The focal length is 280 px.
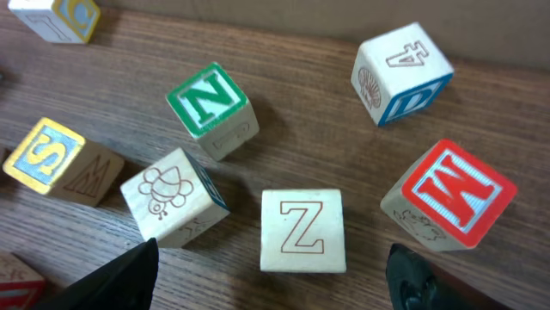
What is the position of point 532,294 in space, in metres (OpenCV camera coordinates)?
(0.108, 0.058, 0.115)

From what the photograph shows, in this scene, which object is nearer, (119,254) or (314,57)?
(119,254)

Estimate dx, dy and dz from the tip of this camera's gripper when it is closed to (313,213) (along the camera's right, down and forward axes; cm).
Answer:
(1.6, -1.2, 1.2)

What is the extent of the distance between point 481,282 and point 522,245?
0.084ft

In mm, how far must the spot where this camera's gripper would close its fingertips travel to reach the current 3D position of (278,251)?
9

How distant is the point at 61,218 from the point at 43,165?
0.039 m

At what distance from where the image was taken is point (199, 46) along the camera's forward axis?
0.181m

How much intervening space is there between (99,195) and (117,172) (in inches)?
0.57

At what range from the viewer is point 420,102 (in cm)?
13.8

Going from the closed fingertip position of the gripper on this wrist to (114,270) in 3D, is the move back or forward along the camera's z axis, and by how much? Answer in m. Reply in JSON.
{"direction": "back", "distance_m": 0.023}

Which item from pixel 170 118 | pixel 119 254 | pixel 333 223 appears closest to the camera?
pixel 333 223

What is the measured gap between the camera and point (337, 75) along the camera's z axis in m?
0.162

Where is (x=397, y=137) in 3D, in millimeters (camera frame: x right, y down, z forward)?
(65, -9, 145)

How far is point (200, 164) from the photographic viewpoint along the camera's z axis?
5.93 inches

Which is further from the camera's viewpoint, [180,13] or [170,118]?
[180,13]

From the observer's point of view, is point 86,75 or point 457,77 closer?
point 457,77

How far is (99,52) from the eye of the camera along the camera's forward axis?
18.9 cm

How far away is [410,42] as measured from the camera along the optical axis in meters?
0.129

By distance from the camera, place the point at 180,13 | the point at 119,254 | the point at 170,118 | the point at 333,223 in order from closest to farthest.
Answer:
the point at 333,223, the point at 119,254, the point at 170,118, the point at 180,13

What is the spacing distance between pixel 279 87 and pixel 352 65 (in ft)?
0.148

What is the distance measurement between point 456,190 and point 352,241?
0.163 ft

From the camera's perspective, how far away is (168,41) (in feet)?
0.609

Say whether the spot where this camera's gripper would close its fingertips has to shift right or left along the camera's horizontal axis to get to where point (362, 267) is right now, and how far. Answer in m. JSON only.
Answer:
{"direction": "right", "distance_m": 0.041}

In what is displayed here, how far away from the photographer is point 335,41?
171 mm

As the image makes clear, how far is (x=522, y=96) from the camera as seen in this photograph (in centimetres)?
14.6

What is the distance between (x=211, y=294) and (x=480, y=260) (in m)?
0.121

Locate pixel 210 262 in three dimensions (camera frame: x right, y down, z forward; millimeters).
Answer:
(-30, 51, 133)
